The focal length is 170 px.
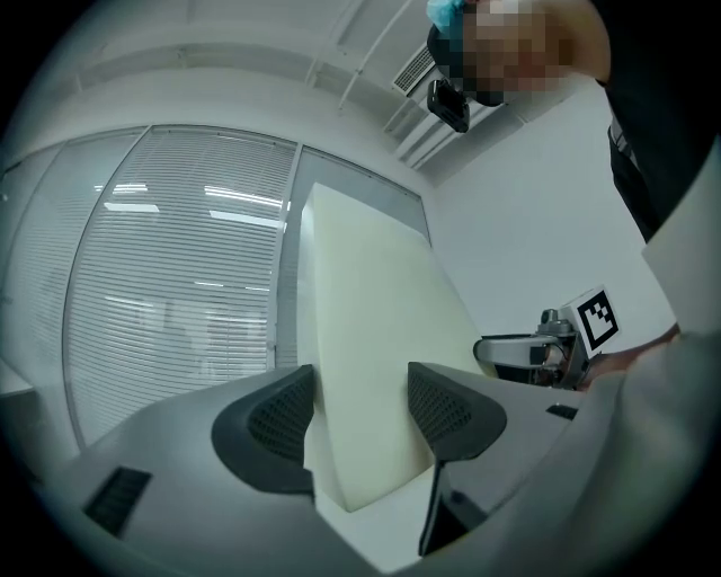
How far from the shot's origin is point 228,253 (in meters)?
0.596

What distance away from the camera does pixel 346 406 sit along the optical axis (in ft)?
0.293

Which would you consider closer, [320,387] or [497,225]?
[320,387]

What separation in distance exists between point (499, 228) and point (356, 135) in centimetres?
142.6

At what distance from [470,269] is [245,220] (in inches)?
57.15

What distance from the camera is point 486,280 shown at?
104.1cm

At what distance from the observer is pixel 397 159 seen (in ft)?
4.766

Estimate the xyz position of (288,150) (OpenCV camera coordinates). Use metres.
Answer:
(-0.461, -0.872, 0.863)

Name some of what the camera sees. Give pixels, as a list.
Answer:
- slab [372,327]

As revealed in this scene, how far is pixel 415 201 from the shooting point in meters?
1.414

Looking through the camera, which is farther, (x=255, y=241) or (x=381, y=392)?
(x=255, y=241)

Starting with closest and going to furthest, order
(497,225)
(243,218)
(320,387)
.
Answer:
(320,387), (243,218), (497,225)

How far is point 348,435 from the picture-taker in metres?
0.079

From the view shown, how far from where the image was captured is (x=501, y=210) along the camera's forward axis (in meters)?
0.996

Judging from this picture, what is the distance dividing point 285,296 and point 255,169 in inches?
28.77

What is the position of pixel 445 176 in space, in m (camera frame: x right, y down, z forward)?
(0.895, -1.180, 1.515)

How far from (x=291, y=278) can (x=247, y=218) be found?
35.9cm

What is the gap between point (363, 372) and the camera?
103mm
